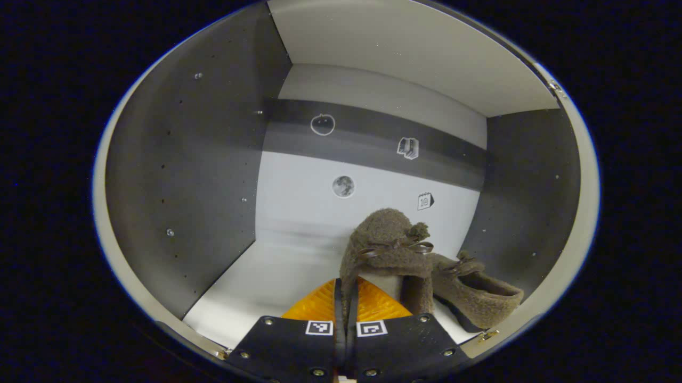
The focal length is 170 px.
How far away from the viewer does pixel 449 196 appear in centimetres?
33.1

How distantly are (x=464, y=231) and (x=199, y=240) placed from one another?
52.0 cm

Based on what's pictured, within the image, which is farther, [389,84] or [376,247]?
[389,84]

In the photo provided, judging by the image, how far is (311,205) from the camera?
0.311m

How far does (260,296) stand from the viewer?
0.174 m

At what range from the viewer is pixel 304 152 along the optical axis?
0.950 ft

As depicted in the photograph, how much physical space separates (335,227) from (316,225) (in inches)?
1.46

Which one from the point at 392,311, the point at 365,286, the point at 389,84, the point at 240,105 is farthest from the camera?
the point at 389,84

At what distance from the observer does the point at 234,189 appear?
0.221 m

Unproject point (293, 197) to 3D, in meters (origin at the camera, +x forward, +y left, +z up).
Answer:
(0.306, 0.090, -0.004)

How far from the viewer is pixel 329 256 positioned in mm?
326

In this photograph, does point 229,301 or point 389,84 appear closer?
point 229,301

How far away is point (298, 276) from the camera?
0.800ft

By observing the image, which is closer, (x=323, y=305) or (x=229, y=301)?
(x=323, y=305)

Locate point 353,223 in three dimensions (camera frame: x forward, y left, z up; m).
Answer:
(0.323, -0.022, -0.060)

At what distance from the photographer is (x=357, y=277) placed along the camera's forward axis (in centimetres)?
12.8

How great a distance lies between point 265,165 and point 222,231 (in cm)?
15.7

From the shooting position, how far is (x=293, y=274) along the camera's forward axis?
24.7 cm

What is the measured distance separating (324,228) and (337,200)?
0.224ft

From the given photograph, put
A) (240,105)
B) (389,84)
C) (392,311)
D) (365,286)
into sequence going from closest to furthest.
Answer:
1. (392,311)
2. (365,286)
3. (240,105)
4. (389,84)

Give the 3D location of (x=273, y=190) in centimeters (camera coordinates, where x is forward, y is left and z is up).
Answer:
(30.2, 12.9, 1.1)

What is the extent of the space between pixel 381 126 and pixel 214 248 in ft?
1.172

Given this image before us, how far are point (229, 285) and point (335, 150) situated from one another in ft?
1.005
